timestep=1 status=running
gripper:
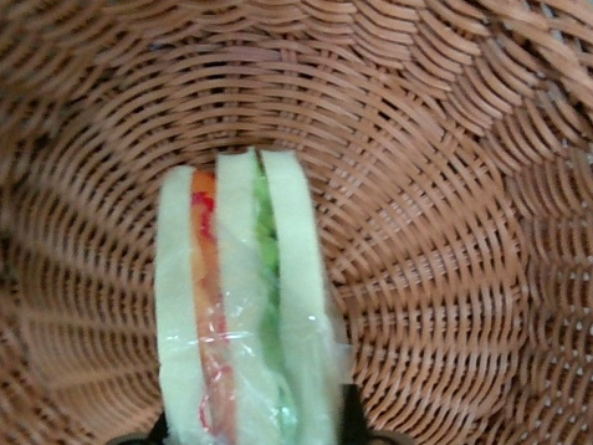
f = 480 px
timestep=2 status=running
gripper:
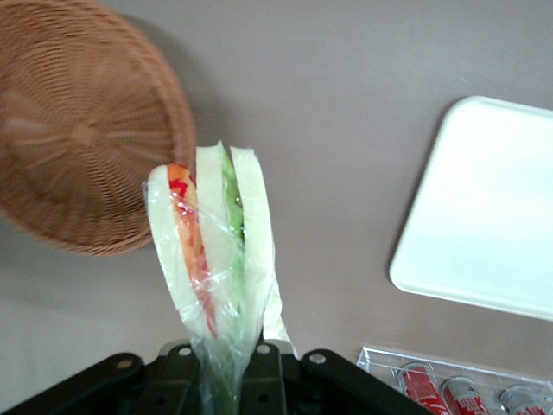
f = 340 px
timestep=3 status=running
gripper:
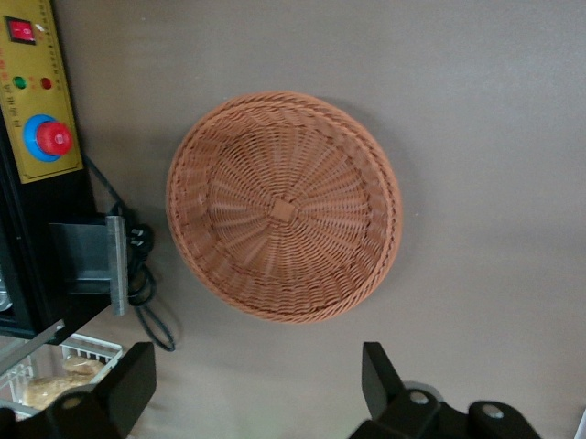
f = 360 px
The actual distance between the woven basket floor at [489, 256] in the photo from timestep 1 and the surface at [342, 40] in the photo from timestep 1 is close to 9.5cm.
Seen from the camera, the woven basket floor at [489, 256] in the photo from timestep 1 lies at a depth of 17.9cm.
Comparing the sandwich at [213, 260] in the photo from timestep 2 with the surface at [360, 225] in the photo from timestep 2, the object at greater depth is the surface at [360, 225] in the photo from timestep 2.
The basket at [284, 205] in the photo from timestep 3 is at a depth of 46.5cm.
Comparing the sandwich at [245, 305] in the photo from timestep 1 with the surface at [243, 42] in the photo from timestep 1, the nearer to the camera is the sandwich at [245, 305] in the photo from timestep 1.
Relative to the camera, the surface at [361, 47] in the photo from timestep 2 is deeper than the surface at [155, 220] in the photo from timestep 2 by 24.7cm.
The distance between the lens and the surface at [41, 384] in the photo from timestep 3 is 66.4cm.
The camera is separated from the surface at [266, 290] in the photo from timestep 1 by 13.5cm.
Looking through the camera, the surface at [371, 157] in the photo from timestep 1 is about 17.6cm away.
